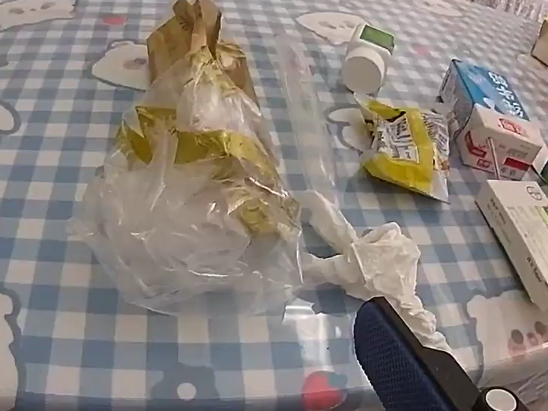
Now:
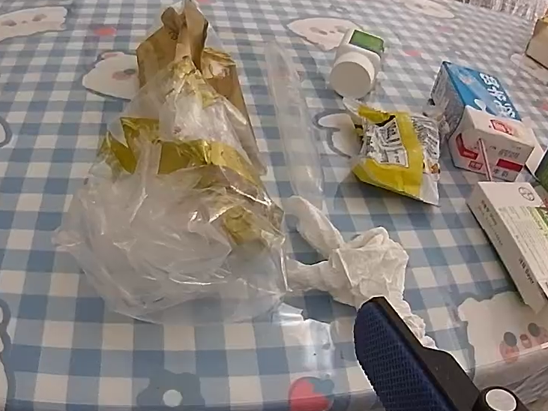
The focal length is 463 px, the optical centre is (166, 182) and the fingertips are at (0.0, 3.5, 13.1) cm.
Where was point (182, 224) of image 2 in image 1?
[200, 215]
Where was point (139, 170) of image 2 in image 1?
[156, 160]
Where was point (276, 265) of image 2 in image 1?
[292, 259]
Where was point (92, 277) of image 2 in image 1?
[108, 268]
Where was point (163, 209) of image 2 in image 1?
[181, 200]
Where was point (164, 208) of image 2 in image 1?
[182, 198]
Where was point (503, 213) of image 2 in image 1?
[511, 212]
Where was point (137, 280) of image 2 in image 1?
[154, 271]
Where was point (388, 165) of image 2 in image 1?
[400, 161]
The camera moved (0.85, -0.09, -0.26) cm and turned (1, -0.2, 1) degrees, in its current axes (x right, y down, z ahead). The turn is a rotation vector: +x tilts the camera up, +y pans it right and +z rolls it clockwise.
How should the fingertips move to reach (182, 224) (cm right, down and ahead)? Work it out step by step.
Same point in image 1: (200, 215)
Lens distortion: small
With the camera's turn undone = (200, 215) rotated by (-1, 0.2, -1) degrees = (202, 223)
Parallax in x = 202 − 182 = 20 px
Pixels from centre = 202 − 166 = 36 px
Depth = (focal length × move right − pixels from centre × move ahead) / parallax = (463 × 0.85 − 36 × (-0.26)) / 20 = (393.55 − (-9.36)) / 20 = 402.91 / 20 = 20.1 cm
Right of the camera = (x − centre x) × depth / focal length = (182 − 166) × 20.1 / 463 = 0.7 cm
Down from the camera = (y − centre y) × depth / focal length = (224 − 182) × 20.1 / 463 = 1.8 cm
Offset = (right, down, depth) − fingertips = (0.7, 1.8, 20.1) − (0.0, 3.5, 13.1) = (0.7, -1.7, 7.0) cm
Between the fingers? no
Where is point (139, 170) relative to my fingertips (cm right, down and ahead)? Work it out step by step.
Same point in image 1: (156, 160)
Lens distortion: small
With the camera's turn undone = (156, 160) rotated by (-1, 0.2, -1) degrees = (157, 168)
Parallax in x = 157 − 139 = 18 px
Pixels from centre = 157 − 166 = -9 px
Depth = (focal length × move right − pixels from centre × move ahead) / parallax = (463 × 0.85 − (-9) × (-0.26)) / 18 = (393.55 − 2.34) / 18 = 391.21 / 18 = 21.7 cm
Right of the camera = (x − centre x) × depth / focal length = (139 − 166) × 21.7 / 463 = -1.3 cm
Down from the camera = (y − centre y) × depth / focal length = (170 − 182) × 21.7 / 463 = -0.6 cm
Offset = (right, down, depth) − fingertips = (-1.3, -0.6, 21.7) − (0.0, 3.5, 13.1) = (-1.3, -4.1, 8.6) cm
Between the fingers? no
